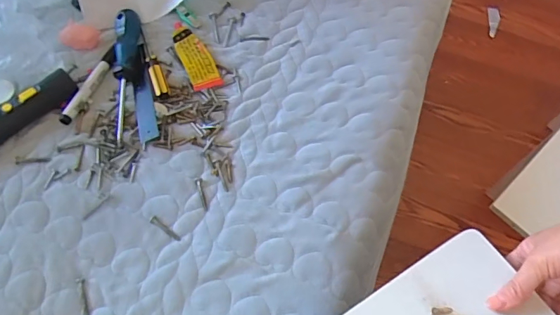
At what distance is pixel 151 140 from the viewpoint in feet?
1.73

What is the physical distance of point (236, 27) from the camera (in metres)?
0.61

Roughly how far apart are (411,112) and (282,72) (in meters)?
0.18

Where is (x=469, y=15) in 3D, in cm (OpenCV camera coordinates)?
(54.7, -40.9, 126.4)

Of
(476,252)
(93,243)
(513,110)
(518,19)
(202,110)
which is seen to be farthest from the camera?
(518,19)

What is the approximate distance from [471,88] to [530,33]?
27.5cm

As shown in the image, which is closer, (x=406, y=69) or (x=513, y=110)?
(x=406, y=69)

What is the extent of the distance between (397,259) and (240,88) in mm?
540

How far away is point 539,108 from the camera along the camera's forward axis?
3.557ft

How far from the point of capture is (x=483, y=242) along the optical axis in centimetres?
41.2

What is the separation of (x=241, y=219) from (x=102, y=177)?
171 mm

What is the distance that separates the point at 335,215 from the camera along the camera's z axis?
0.49 metres

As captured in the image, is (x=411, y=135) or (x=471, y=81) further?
(x=471, y=81)

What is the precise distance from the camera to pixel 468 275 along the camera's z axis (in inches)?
15.79

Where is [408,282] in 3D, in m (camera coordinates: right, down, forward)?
(0.118, 0.115, 0.403)

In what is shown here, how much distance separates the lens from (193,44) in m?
0.59

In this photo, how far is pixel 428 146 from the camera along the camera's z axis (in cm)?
105.5

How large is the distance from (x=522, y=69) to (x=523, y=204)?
0.66 meters

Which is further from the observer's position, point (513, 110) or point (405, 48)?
point (513, 110)

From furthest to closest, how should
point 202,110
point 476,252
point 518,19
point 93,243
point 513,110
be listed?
point 518,19, point 513,110, point 202,110, point 93,243, point 476,252

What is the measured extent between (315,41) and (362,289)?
33.4cm

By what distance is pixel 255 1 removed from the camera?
63.1cm

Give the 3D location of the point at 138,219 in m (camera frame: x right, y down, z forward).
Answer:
(-0.157, 0.068, 0.487)
